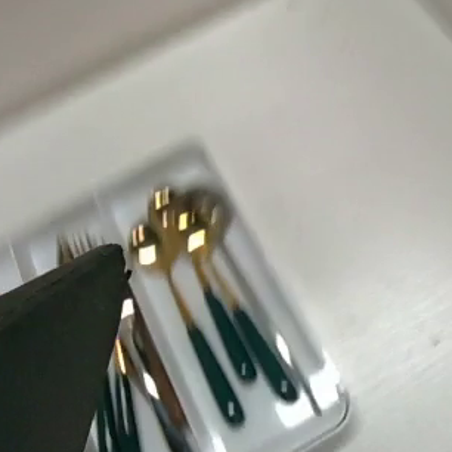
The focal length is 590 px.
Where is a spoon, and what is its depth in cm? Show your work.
Pixel: (151, 251)
Edges: (141, 223), (234, 426)
Apparent size = sqrt((234 - 141)^2 + (426 - 223)^2) = 223 px
Real size ≈ 18.3 cm
Distance = focal length * real size / apparent size = 590 * 18.3 / 223 = 48.4 cm
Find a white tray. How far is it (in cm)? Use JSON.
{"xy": [278, 432], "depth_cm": 41.7}
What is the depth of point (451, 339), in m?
0.436
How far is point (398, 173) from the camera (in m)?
0.502
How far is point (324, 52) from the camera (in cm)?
56.9
